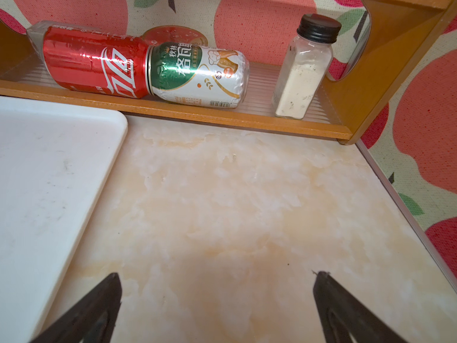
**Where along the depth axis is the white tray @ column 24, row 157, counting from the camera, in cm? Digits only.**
20.1

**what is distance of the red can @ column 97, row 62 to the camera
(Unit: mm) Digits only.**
227

